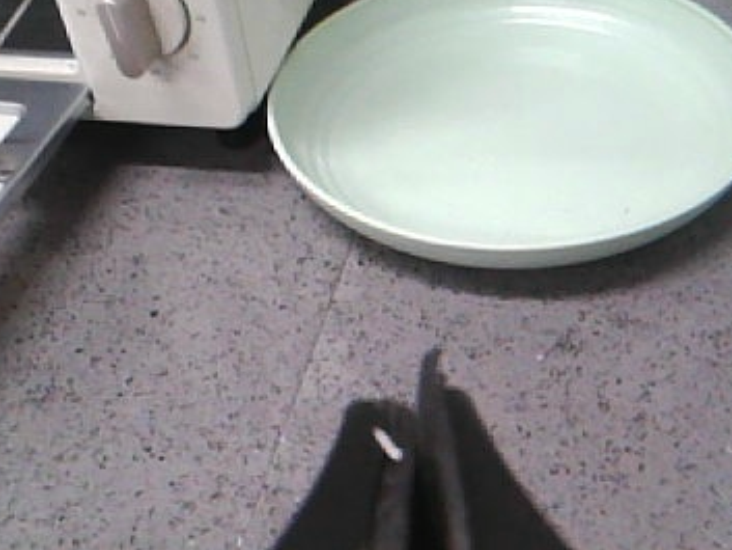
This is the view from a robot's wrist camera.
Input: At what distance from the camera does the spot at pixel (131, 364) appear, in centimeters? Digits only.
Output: 35.2
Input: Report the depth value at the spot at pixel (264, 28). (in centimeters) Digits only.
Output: 40.0
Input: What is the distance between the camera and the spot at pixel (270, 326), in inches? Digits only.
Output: 14.1
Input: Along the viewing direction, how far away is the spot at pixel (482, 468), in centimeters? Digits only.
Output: 9.6
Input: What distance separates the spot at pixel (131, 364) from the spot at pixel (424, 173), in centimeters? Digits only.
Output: 13.4
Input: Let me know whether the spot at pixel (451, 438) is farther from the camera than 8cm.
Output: Yes.
